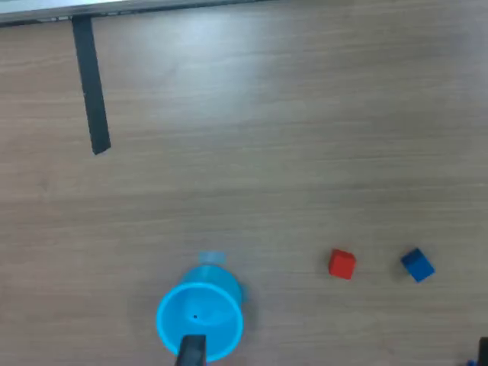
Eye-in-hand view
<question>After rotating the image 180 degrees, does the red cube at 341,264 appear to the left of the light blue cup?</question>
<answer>yes</answer>
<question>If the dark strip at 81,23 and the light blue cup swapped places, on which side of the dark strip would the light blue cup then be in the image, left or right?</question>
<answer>left</answer>
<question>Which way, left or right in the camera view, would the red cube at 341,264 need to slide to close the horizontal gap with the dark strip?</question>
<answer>left</answer>
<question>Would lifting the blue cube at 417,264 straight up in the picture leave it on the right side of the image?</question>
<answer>yes</answer>
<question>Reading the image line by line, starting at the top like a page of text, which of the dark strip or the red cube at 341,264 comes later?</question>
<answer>the red cube</answer>
